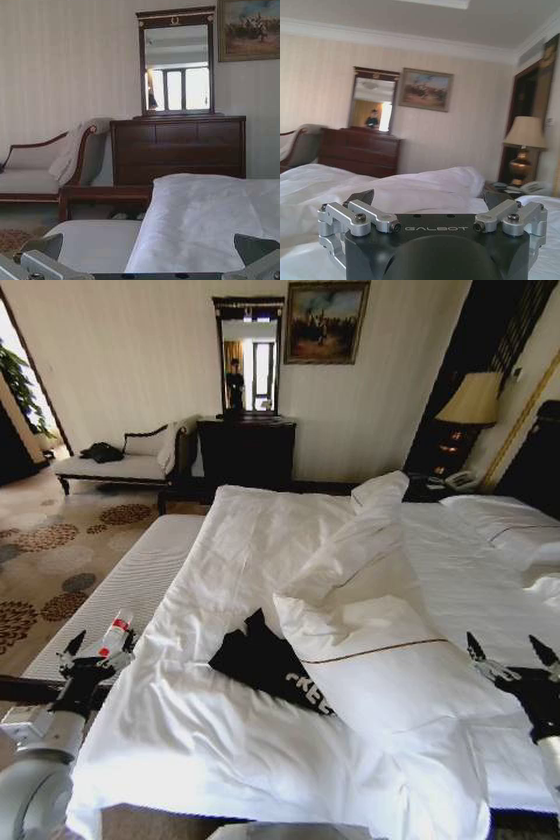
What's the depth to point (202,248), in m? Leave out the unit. 0.87
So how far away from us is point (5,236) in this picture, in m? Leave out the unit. 2.73
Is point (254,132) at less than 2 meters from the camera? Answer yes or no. no
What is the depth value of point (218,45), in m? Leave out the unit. 3.40
